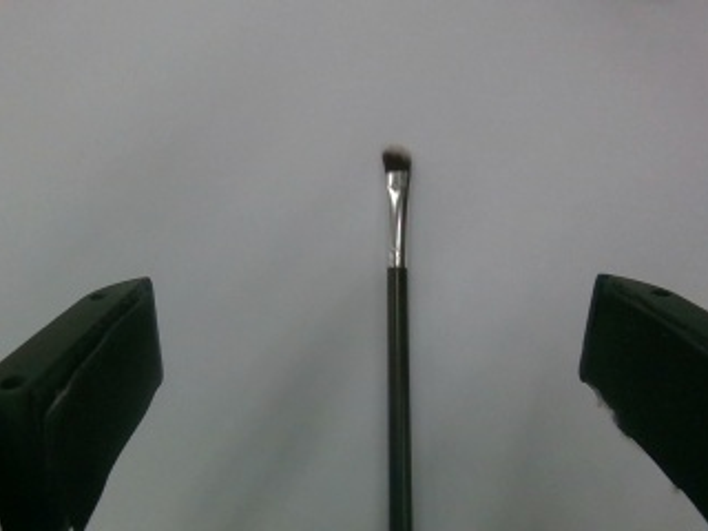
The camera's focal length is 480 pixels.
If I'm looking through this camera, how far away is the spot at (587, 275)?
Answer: approx. 181 mm
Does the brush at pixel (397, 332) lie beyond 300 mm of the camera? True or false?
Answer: false
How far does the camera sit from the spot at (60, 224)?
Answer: approx. 185 mm
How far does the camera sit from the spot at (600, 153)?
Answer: approx. 196 mm
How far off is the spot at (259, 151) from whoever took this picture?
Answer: approx. 196 mm
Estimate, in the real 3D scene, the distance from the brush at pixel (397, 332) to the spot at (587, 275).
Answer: approx. 74 mm
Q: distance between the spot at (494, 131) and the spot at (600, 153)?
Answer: approx. 42 mm
